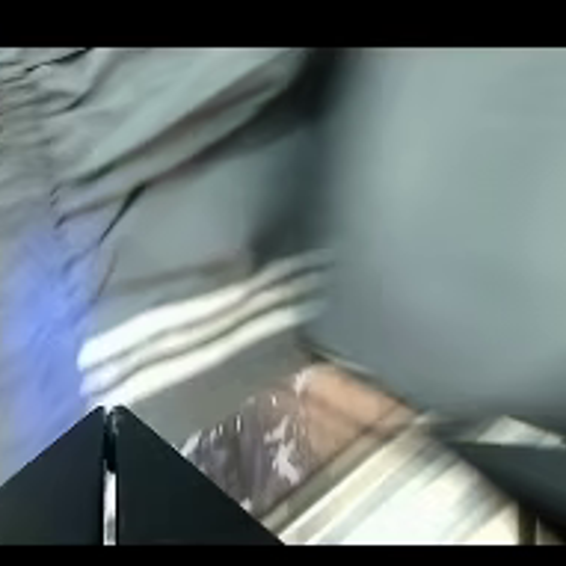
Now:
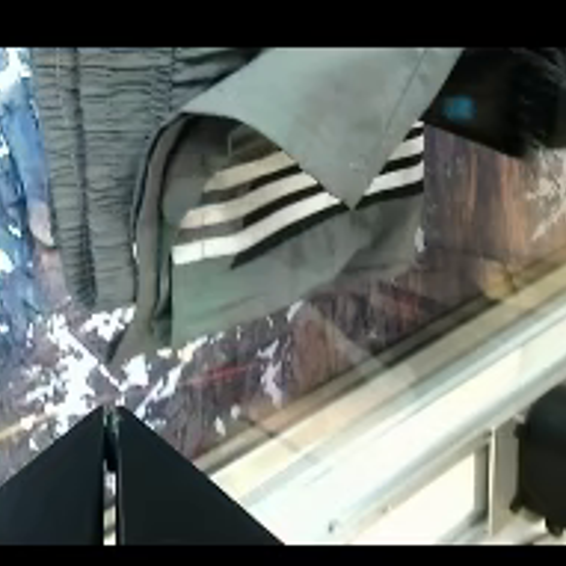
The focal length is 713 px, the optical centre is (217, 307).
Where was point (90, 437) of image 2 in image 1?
on the gripper
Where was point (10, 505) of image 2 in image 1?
on the gripper
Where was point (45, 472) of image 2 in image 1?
on the gripper
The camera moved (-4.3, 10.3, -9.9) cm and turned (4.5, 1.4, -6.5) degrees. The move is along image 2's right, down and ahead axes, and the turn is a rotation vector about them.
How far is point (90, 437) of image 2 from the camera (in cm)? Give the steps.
In image 1: it moves with the camera, so can't triangulate
Depth ≈ 14.1 cm
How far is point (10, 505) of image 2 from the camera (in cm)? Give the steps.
In image 1: it moves with the camera, so can't triangulate
Depth ≈ 10.9 cm
